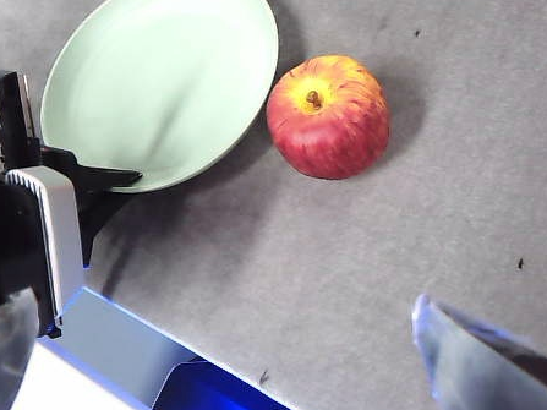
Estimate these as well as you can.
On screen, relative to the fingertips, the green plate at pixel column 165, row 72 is higher.
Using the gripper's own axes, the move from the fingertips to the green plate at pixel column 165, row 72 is 5.2 centimeters left, 0.9 centimeters up and 34.5 centimeters forward.
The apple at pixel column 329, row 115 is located 20.0 centimeters from the end effector's fingertips.
